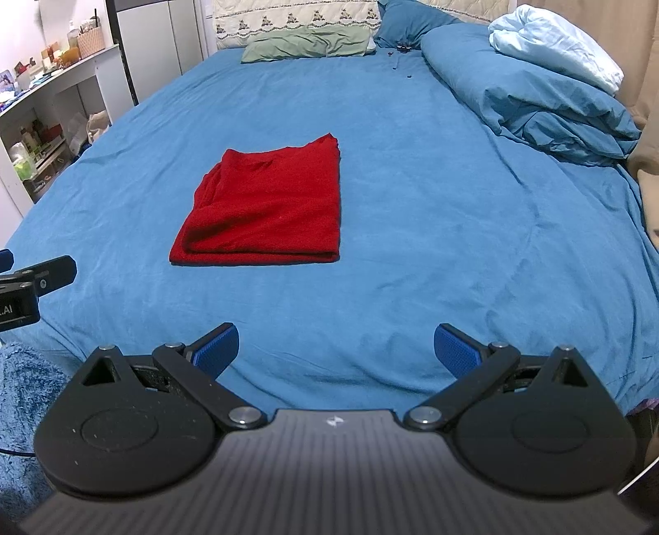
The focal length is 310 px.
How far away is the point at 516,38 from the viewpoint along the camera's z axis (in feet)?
1.764

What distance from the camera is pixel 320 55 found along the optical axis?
4.180 ft

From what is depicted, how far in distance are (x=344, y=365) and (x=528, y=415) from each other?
0.755 ft

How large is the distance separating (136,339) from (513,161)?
2.333 ft

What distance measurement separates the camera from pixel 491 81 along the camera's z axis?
1.908ft

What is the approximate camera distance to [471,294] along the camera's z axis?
1.003 feet

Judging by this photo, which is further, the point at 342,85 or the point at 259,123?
the point at 342,85

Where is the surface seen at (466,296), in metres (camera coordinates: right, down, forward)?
(0.142, 0.038, 0.305)

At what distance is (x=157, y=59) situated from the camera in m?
1.165

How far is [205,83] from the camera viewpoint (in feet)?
3.508

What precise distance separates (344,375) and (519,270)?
0.797 ft

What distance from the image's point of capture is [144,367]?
0.249 feet

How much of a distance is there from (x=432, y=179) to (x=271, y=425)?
0.492 meters

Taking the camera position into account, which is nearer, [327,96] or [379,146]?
[379,146]

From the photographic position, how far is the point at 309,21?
4.343 ft

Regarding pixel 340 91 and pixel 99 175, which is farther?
pixel 340 91

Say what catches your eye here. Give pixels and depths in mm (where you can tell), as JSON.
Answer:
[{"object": "pale blanket", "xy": [556, 45]}, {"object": "bunched blue duvet", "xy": [531, 95], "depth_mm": 538}, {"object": "garment", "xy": [268, 206]}]

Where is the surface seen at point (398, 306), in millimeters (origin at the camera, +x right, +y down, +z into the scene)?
(66, 45, 303)
